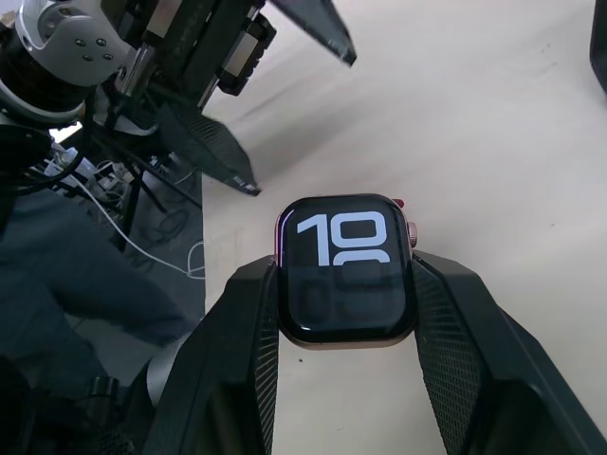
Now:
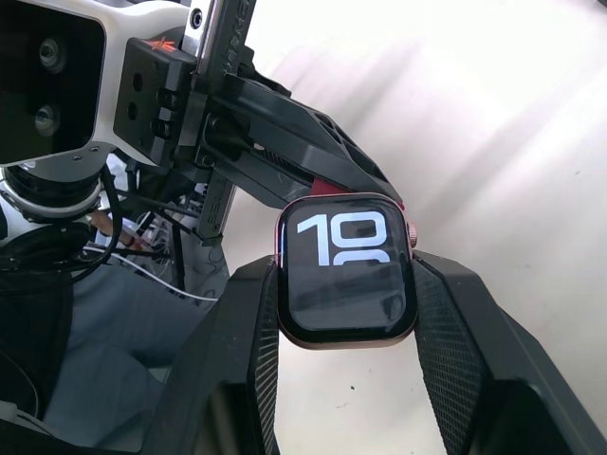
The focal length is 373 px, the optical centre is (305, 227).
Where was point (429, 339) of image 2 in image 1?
on the gripper
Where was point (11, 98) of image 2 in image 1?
out of view
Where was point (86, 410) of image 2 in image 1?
out of view
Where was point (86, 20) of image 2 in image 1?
out of view
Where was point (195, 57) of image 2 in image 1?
out of view
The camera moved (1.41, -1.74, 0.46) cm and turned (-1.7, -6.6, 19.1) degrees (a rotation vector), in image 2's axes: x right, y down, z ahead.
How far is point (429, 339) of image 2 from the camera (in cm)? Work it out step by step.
Match in image 1: it moves with the camera, so can't triangulate
Depth by eye: about 8.2 cm
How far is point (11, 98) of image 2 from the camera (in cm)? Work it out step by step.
Match in image 1: out of view, so can't triangulate
Depth by eye: about 9.8 cm
